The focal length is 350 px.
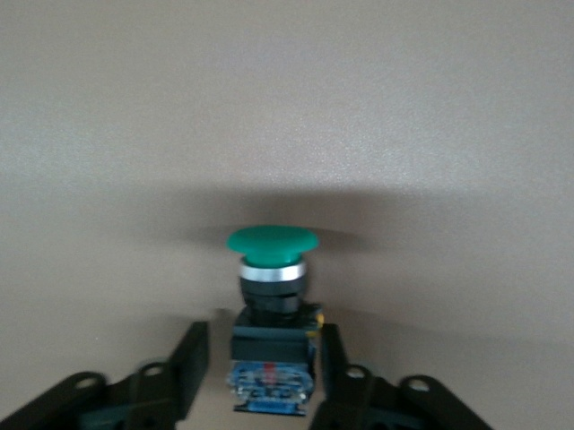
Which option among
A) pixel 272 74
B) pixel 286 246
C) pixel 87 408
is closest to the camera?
pixel 87 408

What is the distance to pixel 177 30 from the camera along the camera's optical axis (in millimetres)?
168

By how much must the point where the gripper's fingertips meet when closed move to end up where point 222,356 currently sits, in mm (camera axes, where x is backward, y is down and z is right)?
(-16, 13, -24)

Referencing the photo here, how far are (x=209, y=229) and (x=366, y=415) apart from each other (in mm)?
111

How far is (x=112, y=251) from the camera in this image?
18.2 cm

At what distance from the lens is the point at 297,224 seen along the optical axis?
6.61 inches

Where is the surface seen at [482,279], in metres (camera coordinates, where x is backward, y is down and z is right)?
(-0.157, 0.029, 0.088)

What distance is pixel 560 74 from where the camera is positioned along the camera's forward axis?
0.480ft

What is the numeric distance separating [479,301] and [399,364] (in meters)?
0.05

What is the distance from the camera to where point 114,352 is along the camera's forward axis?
0.19 metres

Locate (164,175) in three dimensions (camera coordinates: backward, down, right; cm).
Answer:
(-17.5, -2.1, -6.3)

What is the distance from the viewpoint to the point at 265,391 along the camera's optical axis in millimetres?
148

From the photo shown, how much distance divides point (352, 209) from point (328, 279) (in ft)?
0.12

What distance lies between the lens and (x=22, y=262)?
19.1cm

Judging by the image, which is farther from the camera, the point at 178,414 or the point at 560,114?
the point at 560,114

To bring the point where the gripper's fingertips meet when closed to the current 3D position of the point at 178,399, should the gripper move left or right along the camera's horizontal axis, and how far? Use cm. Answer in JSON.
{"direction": "left", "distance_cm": 2.7}

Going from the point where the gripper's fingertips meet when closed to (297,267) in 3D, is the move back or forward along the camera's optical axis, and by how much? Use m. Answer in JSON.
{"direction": "back", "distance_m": 0.019}

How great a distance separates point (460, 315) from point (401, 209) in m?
0.06

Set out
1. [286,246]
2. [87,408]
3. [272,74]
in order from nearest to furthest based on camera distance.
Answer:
[87,408] < [286,246] < [272,74]

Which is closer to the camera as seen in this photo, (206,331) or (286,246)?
(286,246)

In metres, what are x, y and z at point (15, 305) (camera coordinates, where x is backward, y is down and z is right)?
(-0.194, 0.051, -0.154)

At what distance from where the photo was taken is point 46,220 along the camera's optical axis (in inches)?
7.35

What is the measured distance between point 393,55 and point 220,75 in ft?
0.27

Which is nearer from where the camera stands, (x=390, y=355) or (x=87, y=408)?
(x=87, y=408)

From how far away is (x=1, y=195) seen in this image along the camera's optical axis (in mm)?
189

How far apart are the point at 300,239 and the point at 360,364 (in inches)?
2.86

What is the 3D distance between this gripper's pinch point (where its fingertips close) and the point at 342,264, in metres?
0.05
